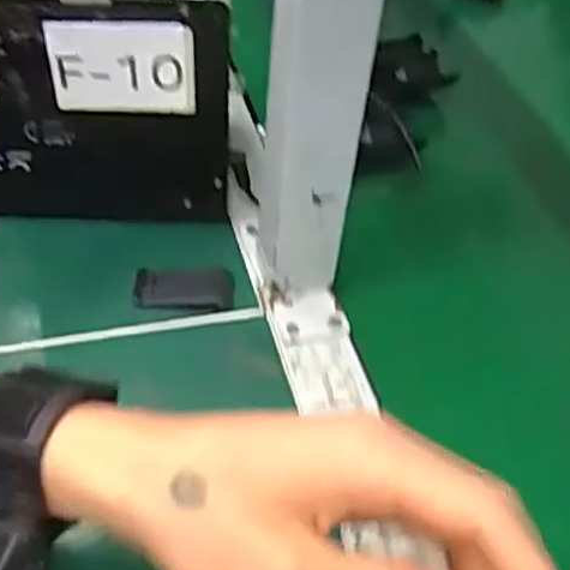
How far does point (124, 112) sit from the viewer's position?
1.476 ft

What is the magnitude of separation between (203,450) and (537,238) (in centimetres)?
37.4

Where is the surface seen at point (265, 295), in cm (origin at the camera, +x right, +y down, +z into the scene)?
(-1.1, 0.6, 47.1)

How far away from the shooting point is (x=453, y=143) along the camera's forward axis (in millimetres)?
606

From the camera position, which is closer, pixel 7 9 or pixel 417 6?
pixel 7 9

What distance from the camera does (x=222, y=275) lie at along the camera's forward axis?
18.34 inches

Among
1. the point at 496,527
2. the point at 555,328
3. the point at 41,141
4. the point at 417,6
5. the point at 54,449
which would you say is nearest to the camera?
the point at 496,527

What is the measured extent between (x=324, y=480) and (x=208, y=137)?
271 millimetres

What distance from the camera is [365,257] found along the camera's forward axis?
596 mm

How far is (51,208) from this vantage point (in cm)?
50.0

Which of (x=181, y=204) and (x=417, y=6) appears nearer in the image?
(x=181, y=204)

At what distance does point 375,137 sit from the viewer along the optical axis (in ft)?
1.858

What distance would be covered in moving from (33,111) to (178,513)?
0.909ft

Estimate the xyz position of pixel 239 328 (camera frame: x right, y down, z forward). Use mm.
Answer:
(-26, 24, 459)

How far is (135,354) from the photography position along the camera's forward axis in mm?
450

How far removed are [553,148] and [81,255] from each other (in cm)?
33.5

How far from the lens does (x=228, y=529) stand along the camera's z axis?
0.245 metres

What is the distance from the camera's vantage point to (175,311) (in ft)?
1.496

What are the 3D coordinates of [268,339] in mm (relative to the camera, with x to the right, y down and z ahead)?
(-9, 31, 459)

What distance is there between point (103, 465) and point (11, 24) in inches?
9.88

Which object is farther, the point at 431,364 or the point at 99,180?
the point at 431,364

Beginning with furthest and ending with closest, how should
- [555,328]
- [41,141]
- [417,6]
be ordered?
[417,6], [555,328], [41,141]

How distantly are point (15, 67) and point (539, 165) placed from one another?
357mm
